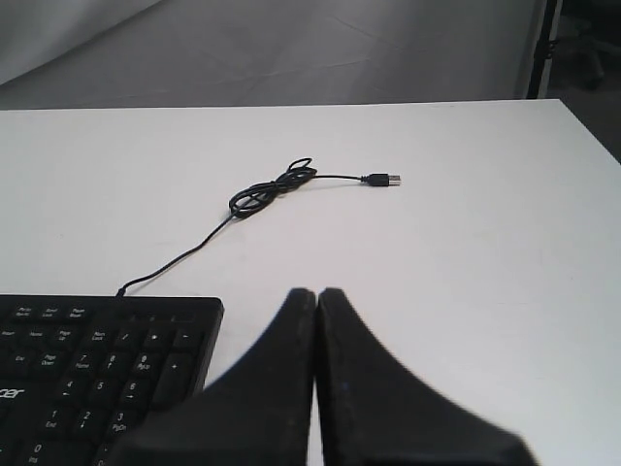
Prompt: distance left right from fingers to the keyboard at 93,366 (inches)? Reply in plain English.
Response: The left/right displacement of the keyboard at 93,366 relative to the tool tip is 5.2 in to the left.

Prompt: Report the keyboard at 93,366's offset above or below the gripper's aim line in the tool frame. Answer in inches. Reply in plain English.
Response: The gripper's vertical error to the keyboard at 93,366, expressed in its own frame, is 4.6 in down.

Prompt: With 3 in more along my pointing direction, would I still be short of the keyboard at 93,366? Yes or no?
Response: yes

